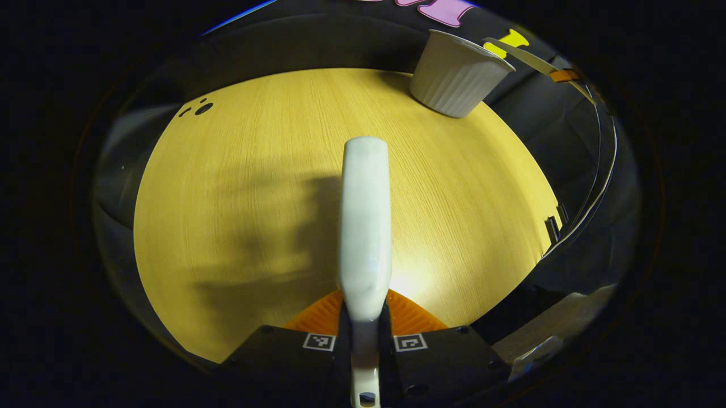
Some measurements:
(1) How far into the scene is the broom @ <365, 227>, counting from the camera?
Solution: I'd say 10.1 cm.
(2) How far into the scene is the spot at <464, 141>, counting from the camera?
Solution: I'd say 30.8 cm.
(3) How far into the scene is the spot at <340, 135>, counting from the camera?
Solution: I'd say 25.1 cm.
(4) How far into the scene is the spot at <453, 287>, counting from the camera?
Solution: I'd say 20.6 cm.
(5) How far into the scene is the desktop @ <237, 199>, counting from the camera?
Solution: I'd say 19.3 cm.
